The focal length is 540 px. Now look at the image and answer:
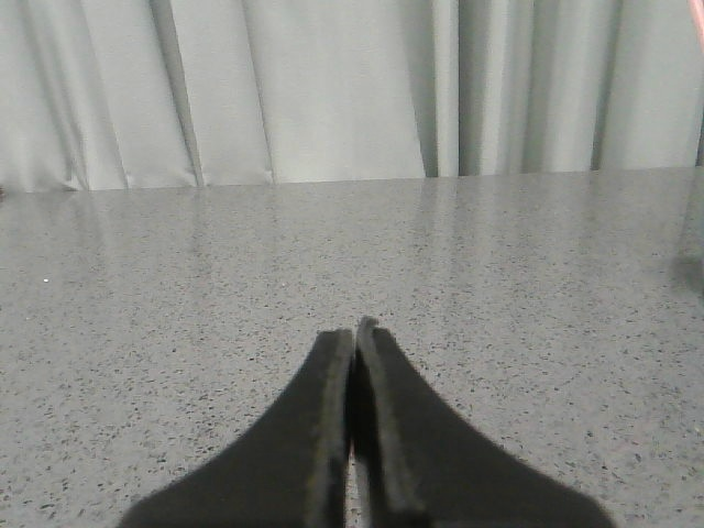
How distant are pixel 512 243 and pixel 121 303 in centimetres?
30.9

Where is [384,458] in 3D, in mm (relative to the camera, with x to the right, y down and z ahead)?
(4, 29, 72)

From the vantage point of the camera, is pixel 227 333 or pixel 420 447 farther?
pixel 227 333

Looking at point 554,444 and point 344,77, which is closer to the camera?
point 554,444

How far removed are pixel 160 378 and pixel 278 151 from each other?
436 mm

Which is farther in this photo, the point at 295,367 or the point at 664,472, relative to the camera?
the point at 295,367

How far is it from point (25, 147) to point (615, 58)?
2.431 feet

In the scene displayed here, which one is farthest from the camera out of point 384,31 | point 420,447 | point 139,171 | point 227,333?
point 139,171

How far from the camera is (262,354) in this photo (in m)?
0.306

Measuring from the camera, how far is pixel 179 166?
67.1 centimetres

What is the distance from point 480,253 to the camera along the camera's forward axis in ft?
1.443

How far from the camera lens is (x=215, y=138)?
0.658m

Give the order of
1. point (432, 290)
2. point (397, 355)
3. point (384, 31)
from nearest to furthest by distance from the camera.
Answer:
point (397, 355), point (432, 290), point (384, 31)

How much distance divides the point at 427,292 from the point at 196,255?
20.3 centimetres

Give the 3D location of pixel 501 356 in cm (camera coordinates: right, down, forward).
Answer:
(8.1, 6.4, 29.7)

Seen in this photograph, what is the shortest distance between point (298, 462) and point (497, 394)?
218 mm

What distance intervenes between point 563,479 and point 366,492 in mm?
158

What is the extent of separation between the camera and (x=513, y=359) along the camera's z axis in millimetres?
294

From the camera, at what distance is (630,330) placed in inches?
12.55

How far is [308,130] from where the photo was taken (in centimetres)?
67.0

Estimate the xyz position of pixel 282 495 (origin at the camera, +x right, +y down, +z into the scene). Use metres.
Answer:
(-0.008, 0.028, 0.060)

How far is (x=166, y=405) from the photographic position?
26.5cm

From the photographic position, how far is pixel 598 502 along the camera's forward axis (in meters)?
0.200
